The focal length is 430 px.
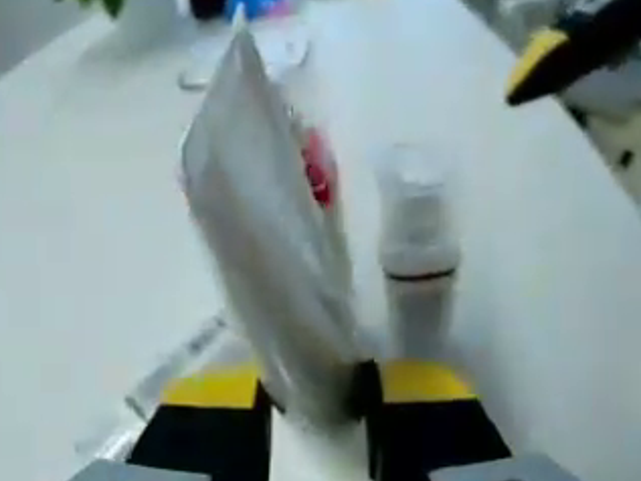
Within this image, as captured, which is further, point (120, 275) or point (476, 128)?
point (476, 128)

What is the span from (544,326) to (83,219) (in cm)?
37.3

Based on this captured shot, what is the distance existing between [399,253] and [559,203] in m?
0.197

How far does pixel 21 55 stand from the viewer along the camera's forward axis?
75.39 inches

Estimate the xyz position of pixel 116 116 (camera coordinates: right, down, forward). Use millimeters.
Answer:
(-270, -158, 503)

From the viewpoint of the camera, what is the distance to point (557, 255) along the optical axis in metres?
0.250

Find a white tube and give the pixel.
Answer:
(261, 219)

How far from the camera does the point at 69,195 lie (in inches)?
15.06

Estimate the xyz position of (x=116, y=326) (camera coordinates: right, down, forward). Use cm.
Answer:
(-13.4, 6.1, 26.1)

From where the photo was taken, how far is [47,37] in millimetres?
1873

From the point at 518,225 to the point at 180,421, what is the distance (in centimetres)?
25.6

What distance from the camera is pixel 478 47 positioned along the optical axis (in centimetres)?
48.4

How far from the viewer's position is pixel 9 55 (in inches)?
74.60

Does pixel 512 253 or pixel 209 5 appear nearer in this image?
pixel 512 253

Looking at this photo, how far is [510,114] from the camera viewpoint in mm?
368

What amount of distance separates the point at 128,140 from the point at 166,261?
0.733 feet

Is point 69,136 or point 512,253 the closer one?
point 512,253

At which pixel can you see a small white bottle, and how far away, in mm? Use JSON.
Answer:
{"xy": [415, 245], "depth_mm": 148}

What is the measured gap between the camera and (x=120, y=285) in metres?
0.286
